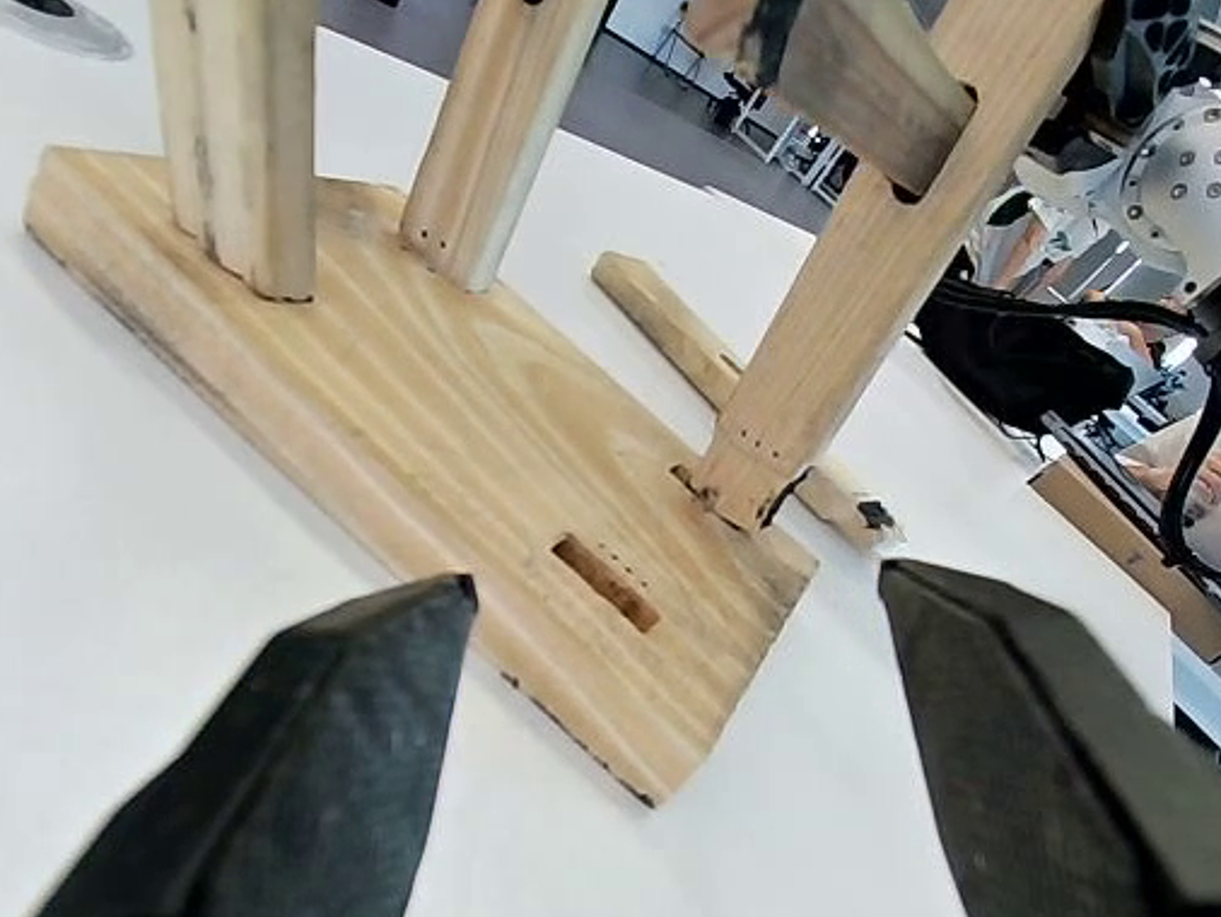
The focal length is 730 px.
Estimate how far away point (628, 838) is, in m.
0.185
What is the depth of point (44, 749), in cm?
13.2
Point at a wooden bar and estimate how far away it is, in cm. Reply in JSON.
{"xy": [1021, 13], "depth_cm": 20.1}
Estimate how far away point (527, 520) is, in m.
0.209
